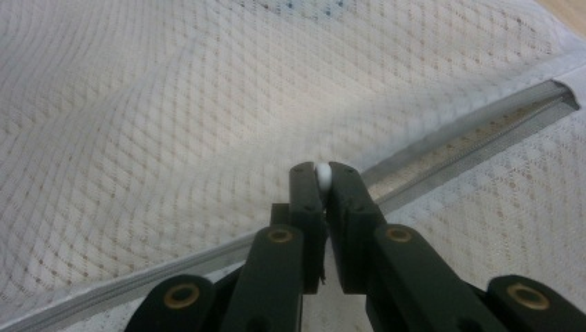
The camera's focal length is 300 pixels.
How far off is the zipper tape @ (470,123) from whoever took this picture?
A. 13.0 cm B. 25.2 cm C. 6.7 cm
A. 13.0 cm
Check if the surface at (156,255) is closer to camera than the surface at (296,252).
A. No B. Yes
A. No
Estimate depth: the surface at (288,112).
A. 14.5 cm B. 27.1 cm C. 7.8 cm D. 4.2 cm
A. 14.5 cm
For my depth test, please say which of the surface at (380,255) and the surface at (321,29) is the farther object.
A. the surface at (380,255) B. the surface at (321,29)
B. the surface at (321,29)
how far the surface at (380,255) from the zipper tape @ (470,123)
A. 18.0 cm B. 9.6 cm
B. 9.6 cm
